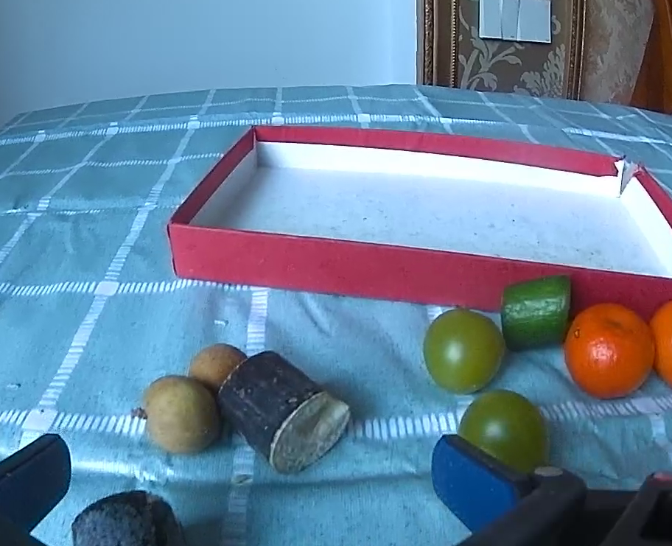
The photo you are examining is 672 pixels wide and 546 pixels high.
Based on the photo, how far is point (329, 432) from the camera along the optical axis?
0.196m

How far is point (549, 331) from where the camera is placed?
0.238 meters

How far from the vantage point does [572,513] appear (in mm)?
85

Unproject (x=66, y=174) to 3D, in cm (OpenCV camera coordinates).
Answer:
(-24.2, -9.4, 45.3)

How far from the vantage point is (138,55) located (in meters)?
0.832

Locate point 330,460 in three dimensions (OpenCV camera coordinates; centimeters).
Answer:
(-0.1, 7.1, 19.9)

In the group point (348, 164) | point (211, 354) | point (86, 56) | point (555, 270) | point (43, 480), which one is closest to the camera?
point (43, 480)

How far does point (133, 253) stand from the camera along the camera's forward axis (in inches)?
12.93

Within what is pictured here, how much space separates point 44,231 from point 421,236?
26.2cm

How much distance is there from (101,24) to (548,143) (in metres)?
0.705

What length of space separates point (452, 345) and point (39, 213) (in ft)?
1.062

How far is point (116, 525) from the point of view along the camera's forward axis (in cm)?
13.2

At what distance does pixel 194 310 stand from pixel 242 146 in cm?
17.5

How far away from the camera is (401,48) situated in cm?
94.7

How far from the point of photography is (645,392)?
0.759 feet

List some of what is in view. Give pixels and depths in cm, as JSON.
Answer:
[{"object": "empty red tray", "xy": [313, 267], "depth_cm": 27.9}]

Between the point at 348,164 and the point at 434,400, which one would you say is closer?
the point at 434,400

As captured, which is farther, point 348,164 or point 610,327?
point 348,164
